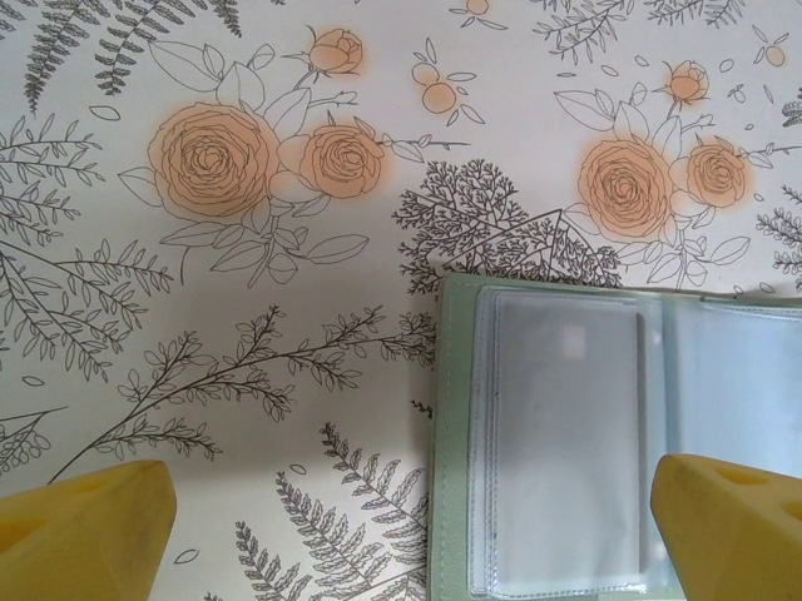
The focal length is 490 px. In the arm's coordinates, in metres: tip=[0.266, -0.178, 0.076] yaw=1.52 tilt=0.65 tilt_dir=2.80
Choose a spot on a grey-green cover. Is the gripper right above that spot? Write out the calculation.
Grey-green cover: at (458, 438)
Where the gripper would land: (372, 443)
Gap right in the image: about 0.028 m
Gap up in the image: about 0.000 m
Image right, in the arm's axes = (cos(yaw), sin(yaw)) = (cos(1.52), sin(1.52)) = (0.051, 0.999)
Image up, in the arm's axes = (-sin(yaw), cos(yaw)) = (-0.999, 0.051)
Move = gap right * image right + gap up * image up = 0.028 * (0.051, 0.999) + 0.000 * (-0.999, 0.051) = (0.001, 0.028) m
Target = tip + move = (0.266, -0.178) + (0.001, 0.028) = (0.267, -0.150) m
Distance to move = sqrt(0.001^2 + 0.028^2) = 0.028 m
Lined up (within 0.02 m)? 0.028 >= 0.02, so no
